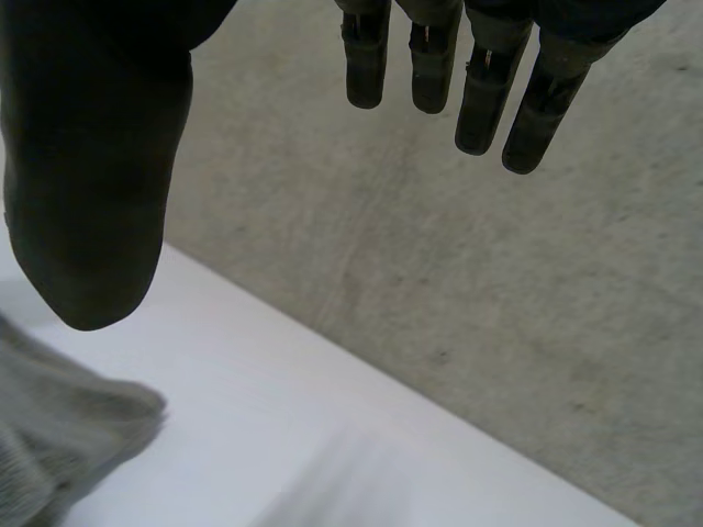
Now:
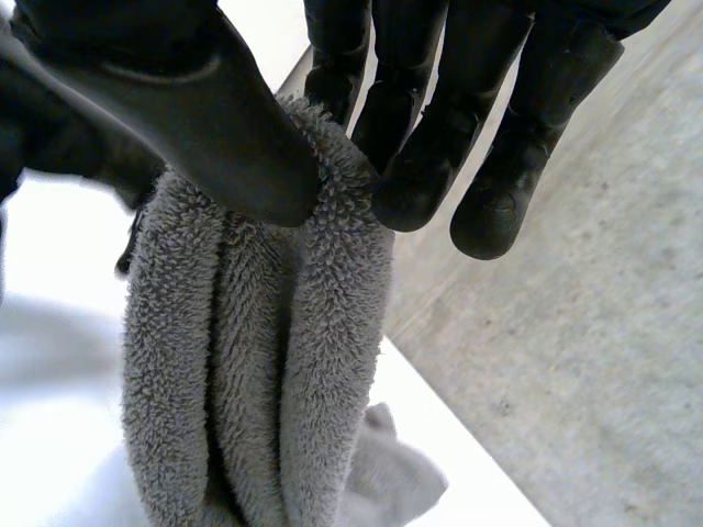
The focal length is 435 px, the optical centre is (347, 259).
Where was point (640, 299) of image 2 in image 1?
[527, 208]
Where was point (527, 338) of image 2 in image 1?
[440, 282]
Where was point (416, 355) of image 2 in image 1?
[344, 336]
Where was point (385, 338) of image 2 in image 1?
[307, 330]
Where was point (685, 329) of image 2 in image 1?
[573, 223]
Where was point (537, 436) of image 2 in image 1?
[479, 372]
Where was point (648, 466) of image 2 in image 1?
[581, 362]
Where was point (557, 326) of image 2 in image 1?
[463, 261]
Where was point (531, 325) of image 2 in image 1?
[439, 268]
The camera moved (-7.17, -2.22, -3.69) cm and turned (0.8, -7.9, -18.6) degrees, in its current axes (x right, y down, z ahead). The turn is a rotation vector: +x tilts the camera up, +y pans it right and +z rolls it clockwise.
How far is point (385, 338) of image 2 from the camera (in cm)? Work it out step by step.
Match in image 1: (307, 330)
Lens distortion: small
Without the rotation = (307, 330) rotated by (-0.8, 7.9, 18.6) degrees = (345, 329)
Parallax in x = 345 - 385 = -40 px
Pixels from centre = 345 - 347 = -2 px
Depth = (focal length × move right - pixels from centre × move ahead) / parallax = (435 × (-7.17) - (-2) × (-3.69)) / (-40) = (-3118.95 - 7.38) / (-40) = -3126.33 / (-40) = 78.2 cm
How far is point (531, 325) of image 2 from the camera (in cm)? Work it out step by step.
Match in image 1: (439, 268)
Lens distortion: small
Without the rotation = (439, 268) rotated by (-0.8, 7.9, 18.6) degrees = (494, 314)
Parallax in x = 494 - 531 = -37 px
Pixels from centre = 494 - 347 = 147 px
Depth = (focal length × move right - pixels from centre × move ahead) / parallax = (435 × (-7.17) - 147 × (-3.69)) / (-37) = (-3118.95 - (-542.43)) / (-37) = -2576.52 / (-37) = 69.6 cm
